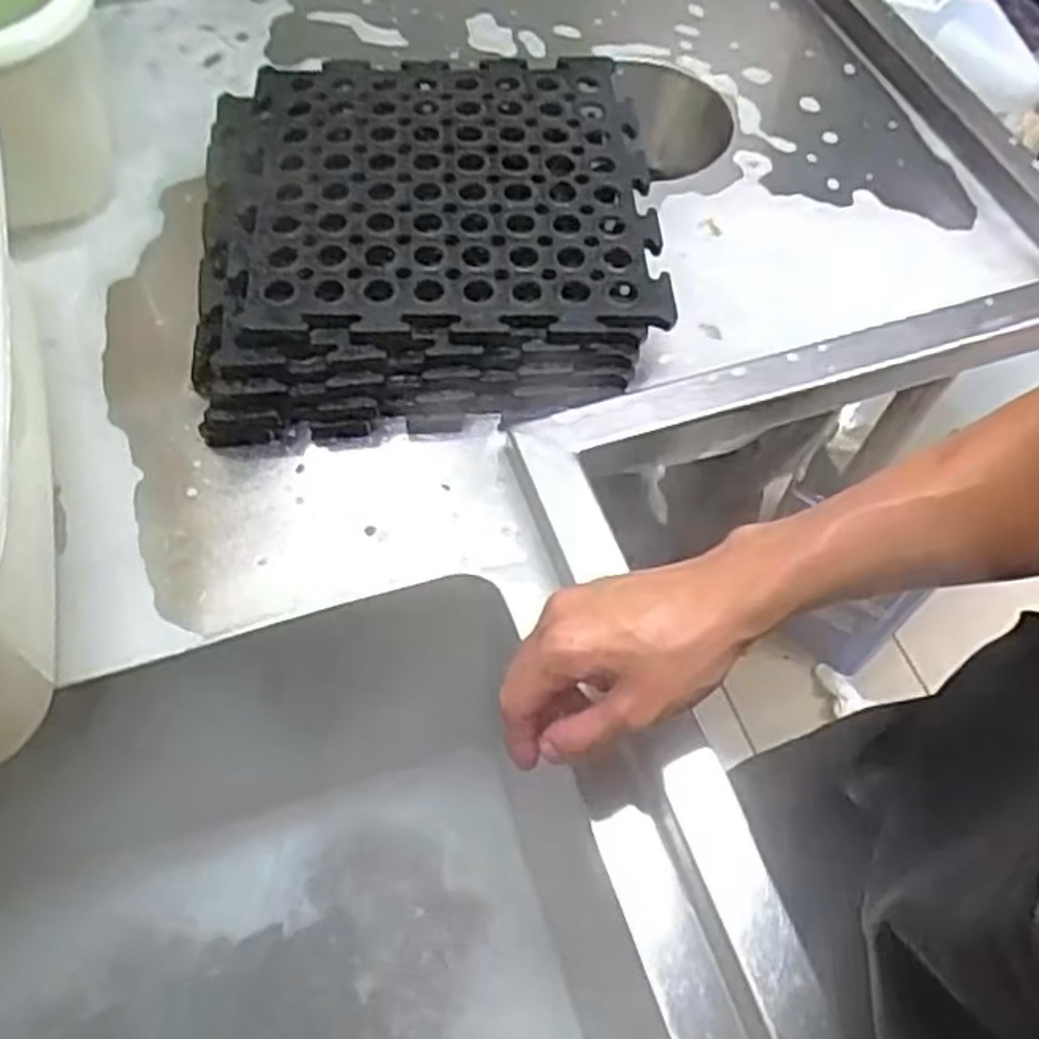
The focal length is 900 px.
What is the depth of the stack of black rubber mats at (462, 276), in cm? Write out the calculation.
Edges: (198, 285), (672, 285)
Physical size: about 36.5 cm
Size in the image = 672 - 198 = 474 px
Distance from the camera = focal length * physical size / size in the image = 900 * 36.5 / 474 = 69.3 cm
